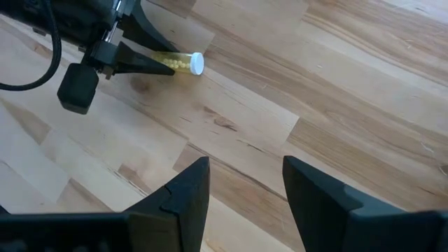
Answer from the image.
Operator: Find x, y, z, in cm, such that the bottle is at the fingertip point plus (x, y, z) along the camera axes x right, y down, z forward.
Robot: (-6.6, -9.6, 16.6)
